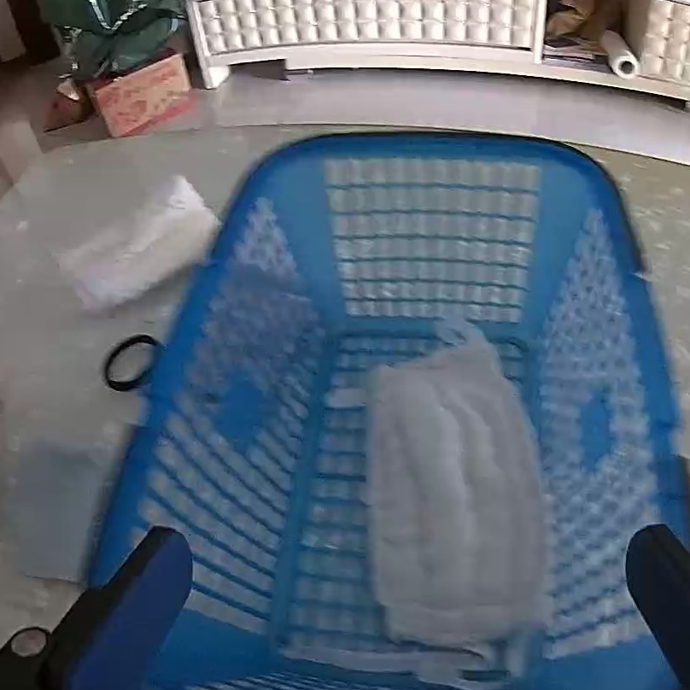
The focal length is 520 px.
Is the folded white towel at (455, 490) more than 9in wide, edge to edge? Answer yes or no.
No

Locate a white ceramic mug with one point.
No white ceramic mug in this image

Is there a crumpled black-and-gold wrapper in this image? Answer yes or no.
No

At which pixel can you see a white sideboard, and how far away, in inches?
(365, 20), 54in

